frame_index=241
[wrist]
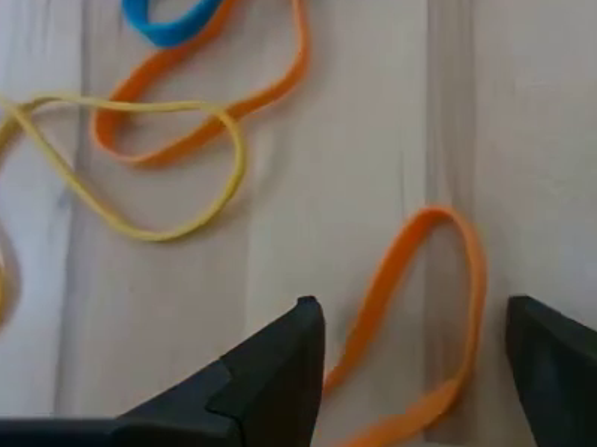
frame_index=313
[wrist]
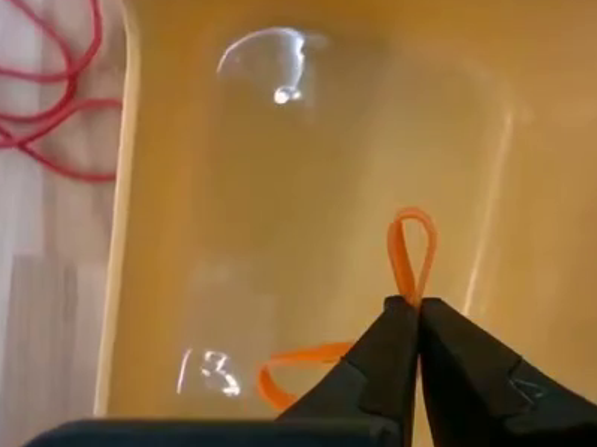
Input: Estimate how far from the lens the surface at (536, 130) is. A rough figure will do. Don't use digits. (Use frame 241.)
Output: One hundred eight millimetres
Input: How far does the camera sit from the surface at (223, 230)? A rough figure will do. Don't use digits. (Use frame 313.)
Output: One hundred seventy-three millimetres
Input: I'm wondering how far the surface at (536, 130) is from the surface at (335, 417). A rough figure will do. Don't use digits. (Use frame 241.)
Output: Eighty-one millimetres
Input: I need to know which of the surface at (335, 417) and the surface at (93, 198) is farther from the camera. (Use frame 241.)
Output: The surface at (93, 198)
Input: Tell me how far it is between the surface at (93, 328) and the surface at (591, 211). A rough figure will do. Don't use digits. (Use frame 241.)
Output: One hundred twenty-five millimetres
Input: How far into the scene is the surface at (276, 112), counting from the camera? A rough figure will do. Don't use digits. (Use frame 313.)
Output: One hundred sixty-six millimetres
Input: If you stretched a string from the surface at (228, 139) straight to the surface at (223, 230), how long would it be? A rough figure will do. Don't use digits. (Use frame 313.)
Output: Thirty-one millimetres
